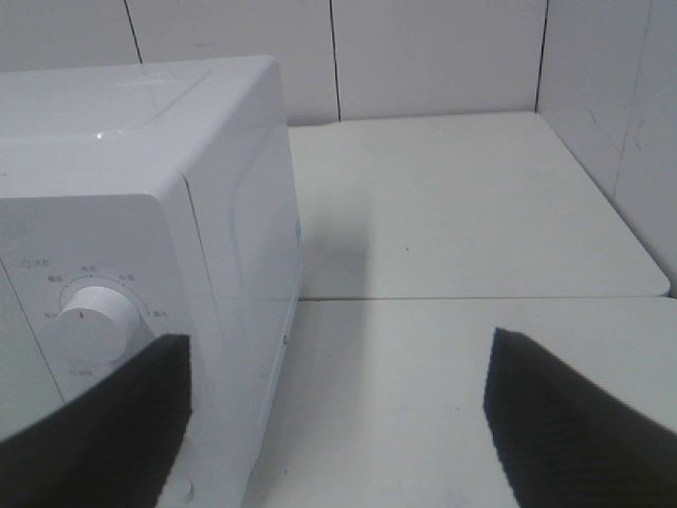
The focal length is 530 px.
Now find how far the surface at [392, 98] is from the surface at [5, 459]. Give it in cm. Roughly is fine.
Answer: 105 centimeters
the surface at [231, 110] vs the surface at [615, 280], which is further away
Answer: the surface at [615, 280]
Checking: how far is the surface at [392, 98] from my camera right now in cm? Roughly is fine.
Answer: 107 centimeters
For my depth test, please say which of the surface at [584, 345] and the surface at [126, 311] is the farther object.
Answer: the surface at [584, 345]
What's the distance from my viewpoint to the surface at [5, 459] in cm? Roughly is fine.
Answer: 7 centimeters
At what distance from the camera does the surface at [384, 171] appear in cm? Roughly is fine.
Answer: 89 centimeters
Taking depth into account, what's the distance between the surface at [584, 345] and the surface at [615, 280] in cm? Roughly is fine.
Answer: 12 centimeters
